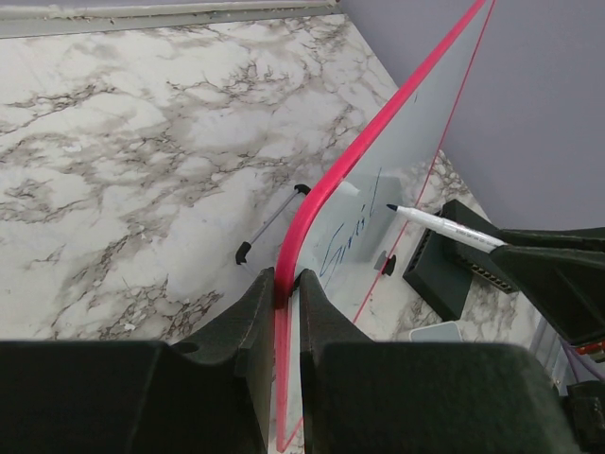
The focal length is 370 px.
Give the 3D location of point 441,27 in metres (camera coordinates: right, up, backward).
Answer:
(0.249, 0.372, -0.671)

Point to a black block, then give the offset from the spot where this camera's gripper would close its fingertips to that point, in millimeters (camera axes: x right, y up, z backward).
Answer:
(454,266), offset (234, -34, -415)

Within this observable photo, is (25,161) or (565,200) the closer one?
(25,161)

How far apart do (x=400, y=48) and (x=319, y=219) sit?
28.46 inches

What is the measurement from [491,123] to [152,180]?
0.607 meters

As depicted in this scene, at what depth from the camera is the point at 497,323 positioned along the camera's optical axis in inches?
24.06

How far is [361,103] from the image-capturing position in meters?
0.642

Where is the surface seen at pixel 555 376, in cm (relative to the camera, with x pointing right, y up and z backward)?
(43.6, -25.4, -63.9)

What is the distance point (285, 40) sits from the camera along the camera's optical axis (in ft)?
1.957

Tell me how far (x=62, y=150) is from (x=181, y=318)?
0.630 ft

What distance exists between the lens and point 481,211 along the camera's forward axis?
734mm

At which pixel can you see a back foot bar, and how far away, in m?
(267, 223), 0.435 m

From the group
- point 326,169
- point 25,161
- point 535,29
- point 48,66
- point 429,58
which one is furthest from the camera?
point 535,29

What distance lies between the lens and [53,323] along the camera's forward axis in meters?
0.290

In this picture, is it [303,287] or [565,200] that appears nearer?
[303,287]

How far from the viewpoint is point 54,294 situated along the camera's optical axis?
0.298m

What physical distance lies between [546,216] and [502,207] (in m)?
0.078

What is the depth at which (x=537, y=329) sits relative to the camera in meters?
0.672

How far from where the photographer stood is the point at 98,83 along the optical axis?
389 millimetres
